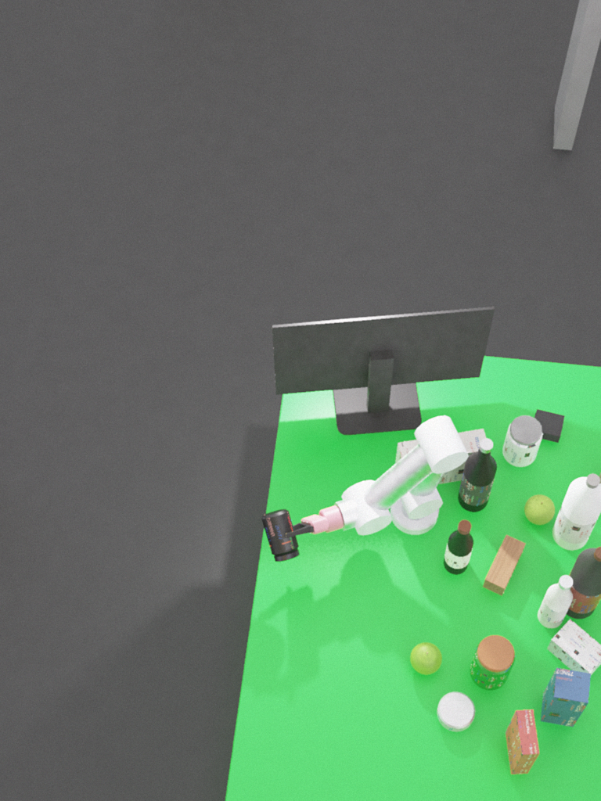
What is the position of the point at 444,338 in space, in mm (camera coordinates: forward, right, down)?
(3169, 344, -149)

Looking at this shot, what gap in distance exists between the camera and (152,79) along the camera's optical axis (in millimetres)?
4792

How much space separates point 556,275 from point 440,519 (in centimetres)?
138.3

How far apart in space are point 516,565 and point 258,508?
1.02 metres

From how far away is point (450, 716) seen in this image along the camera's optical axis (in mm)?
3009

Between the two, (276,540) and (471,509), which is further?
(471,509)

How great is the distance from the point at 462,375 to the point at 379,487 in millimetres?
439

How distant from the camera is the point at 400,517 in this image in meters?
3.25

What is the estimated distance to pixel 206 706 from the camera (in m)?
3.69

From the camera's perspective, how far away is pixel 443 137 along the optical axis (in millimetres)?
4647

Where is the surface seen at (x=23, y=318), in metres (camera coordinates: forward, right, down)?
(4.307, -0.904, -0.266)

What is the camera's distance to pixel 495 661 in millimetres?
2953

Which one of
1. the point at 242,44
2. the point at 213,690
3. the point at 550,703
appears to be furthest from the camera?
the point at 242,44

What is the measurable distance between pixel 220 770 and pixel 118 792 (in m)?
0.28

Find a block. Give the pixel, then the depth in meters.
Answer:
(504, 565), 3.167 meters

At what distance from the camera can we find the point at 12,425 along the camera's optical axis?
4.12 metres

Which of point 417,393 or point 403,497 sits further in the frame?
point 417,393

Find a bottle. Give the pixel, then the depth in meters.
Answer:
[556, 603], 3.014 meters

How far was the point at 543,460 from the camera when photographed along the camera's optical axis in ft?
11.01
